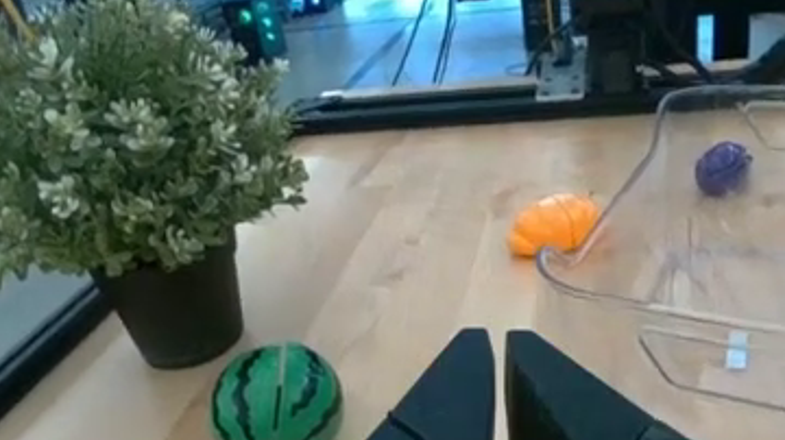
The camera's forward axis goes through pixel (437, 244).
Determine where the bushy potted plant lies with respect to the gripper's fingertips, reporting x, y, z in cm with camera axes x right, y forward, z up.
-16.9, 23.1, 7.4
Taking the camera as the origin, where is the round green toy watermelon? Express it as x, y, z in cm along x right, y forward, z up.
-7.0, 31.4, -7.1
